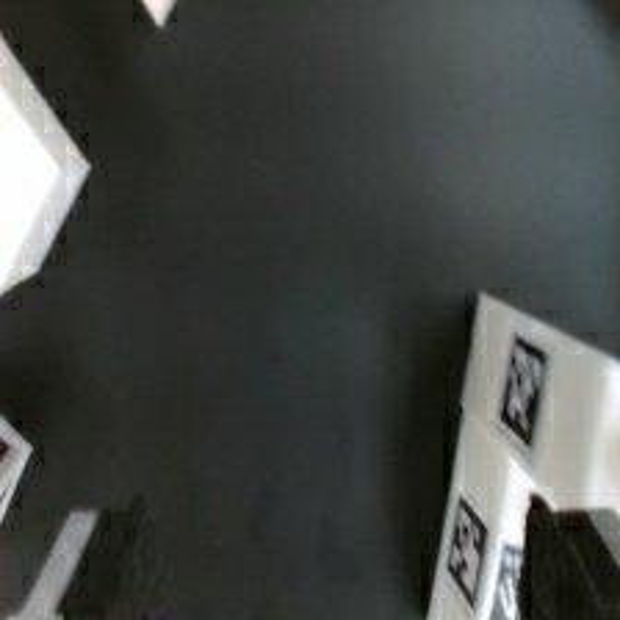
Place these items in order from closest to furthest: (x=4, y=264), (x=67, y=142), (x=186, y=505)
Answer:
(x=4, y=264) < (x=67, y=142) < (x=186, y=505)

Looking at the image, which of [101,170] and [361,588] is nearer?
[101,170]

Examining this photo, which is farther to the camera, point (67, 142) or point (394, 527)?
point (394, 527)

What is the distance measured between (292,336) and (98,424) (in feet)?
0.264

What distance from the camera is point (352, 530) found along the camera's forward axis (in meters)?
0.200

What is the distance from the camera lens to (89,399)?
6.90 inches

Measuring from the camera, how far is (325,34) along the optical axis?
179mm

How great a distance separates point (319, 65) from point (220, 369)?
8.2 centimetres

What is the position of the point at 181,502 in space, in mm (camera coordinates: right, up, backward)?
(-56, -47, -185)

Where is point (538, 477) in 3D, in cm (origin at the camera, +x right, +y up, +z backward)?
(7.8, -3.4, -15.4)

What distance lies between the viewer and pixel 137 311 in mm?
176

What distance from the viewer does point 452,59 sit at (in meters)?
0.189

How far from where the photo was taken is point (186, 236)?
0.176 m

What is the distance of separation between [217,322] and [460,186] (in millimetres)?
111

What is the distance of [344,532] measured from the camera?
0.199 metres

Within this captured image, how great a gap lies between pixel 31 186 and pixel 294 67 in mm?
96

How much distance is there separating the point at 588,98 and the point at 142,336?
0.673 feet

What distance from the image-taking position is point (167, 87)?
0.171 meters

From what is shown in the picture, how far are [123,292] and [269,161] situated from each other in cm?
6.5

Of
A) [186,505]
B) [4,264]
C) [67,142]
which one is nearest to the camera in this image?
[4,264]

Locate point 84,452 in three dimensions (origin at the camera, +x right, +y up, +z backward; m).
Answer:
(-0.092, -0.033, -0.176)

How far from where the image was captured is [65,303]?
171 mm

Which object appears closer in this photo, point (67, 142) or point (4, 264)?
point (4, 264)
